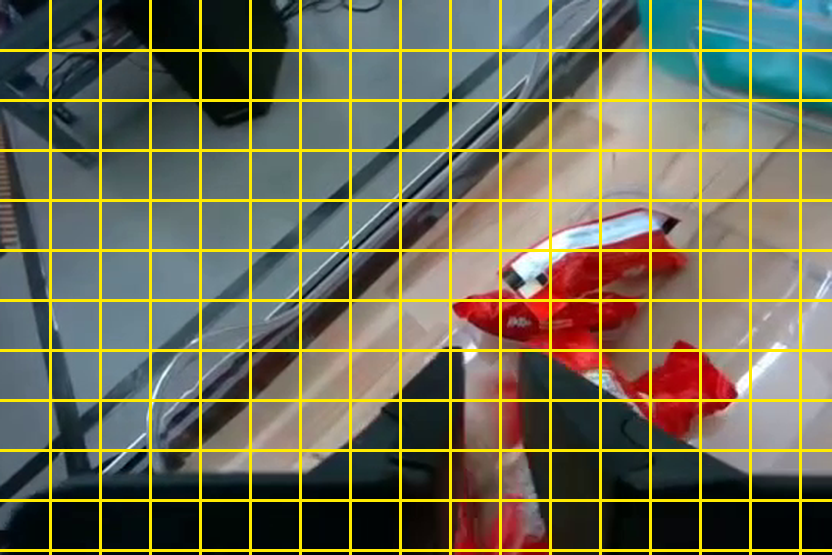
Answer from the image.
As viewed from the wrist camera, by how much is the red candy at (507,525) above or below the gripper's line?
9.4cm down
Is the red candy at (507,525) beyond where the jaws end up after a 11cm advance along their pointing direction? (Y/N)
N
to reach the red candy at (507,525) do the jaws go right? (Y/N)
Y
